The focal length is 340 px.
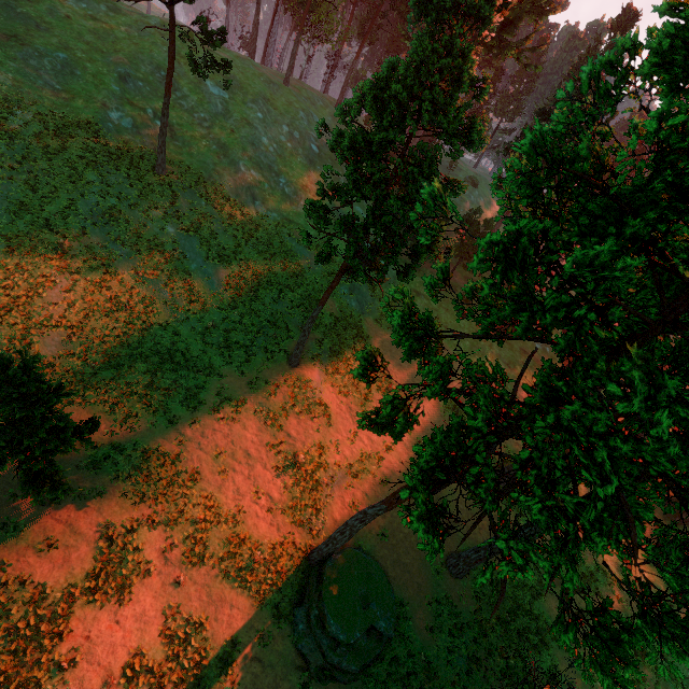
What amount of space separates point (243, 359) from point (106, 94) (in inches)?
1088

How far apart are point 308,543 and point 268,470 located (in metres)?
4.82

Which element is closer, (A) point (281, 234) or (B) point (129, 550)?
(B) point (129, 550)

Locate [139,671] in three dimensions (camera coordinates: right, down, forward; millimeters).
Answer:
(-8176, 13026, 13734)

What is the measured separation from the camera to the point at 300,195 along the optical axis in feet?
133

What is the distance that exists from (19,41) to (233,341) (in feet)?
101

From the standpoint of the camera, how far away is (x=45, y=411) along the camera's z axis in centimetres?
1274

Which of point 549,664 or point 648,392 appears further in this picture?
point 549,664

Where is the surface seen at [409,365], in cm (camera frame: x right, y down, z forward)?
(652, 210, 3447)

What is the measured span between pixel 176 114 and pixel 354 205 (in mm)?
22172

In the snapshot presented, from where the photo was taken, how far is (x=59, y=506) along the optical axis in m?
16.1

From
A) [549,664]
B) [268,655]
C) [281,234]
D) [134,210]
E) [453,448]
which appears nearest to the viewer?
[453,448]

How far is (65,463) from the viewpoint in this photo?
17.6 m

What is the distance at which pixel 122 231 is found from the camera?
26328 millimetres

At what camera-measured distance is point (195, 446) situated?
21125 mm

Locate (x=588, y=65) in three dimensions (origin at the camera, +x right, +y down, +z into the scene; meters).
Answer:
(4.08, -4.67, 5.76)

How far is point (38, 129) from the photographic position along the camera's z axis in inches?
1018

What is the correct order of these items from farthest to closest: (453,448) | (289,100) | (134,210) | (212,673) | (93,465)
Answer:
(289,100), (134,210), (93,465), (212,673), (453,448)

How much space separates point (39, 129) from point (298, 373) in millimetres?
26778

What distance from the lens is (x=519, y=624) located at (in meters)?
21.5

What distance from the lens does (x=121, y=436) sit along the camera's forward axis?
64.9 feet

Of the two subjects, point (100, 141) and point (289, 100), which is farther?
point (289, 100)

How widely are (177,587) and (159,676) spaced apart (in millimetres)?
3089
